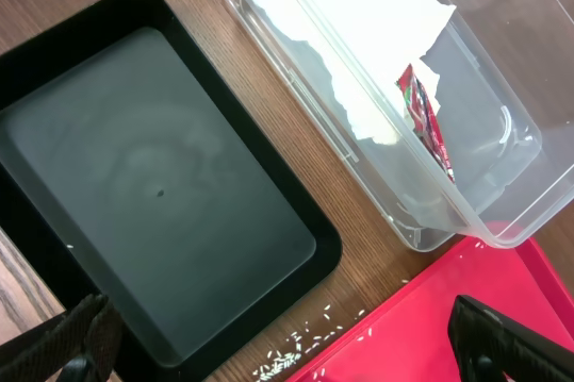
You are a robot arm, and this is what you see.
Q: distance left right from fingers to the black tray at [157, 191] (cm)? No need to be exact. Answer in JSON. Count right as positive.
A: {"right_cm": -11}
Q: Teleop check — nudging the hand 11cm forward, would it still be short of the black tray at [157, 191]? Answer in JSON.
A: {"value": true}
